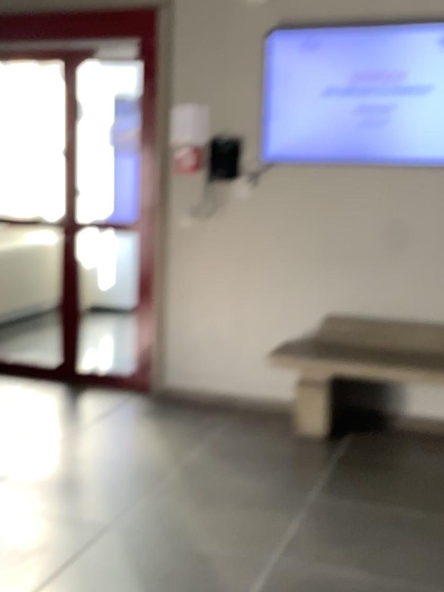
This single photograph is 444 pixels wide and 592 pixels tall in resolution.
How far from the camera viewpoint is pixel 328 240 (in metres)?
5.04

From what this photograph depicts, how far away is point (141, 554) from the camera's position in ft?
10.4

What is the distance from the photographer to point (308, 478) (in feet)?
13.4

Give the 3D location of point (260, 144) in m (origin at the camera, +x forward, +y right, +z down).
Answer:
(5.03, 0.22, -0.87)

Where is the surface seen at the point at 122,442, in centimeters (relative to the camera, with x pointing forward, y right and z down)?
(451, -53, 77)

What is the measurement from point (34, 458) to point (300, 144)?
7.49ft

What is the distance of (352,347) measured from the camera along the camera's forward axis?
489 cm

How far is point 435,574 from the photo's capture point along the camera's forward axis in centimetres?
311

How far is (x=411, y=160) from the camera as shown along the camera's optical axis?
15.6 feet

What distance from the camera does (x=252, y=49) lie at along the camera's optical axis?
505cm

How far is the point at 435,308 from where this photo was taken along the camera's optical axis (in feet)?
16.0

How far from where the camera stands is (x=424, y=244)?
487 centimetres

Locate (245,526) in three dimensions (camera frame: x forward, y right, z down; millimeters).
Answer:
(3477, 93, 930)
